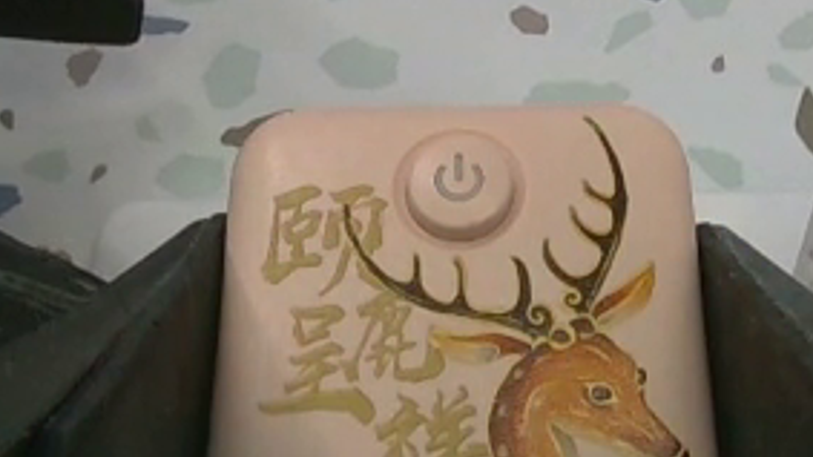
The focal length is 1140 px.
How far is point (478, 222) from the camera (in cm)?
13.0
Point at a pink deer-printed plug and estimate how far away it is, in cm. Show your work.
Location: (466, 400)
Opposite edges: (219, 347), (705, 347)
Size in the image = 705 - 219 = 486 px
True size ≈ 5.4 cm
Distance = focal length * true size / size in the image = 1140 * 5.4 / 486 = 12.7 cm
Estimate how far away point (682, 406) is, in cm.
12.2
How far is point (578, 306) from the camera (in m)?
0.127
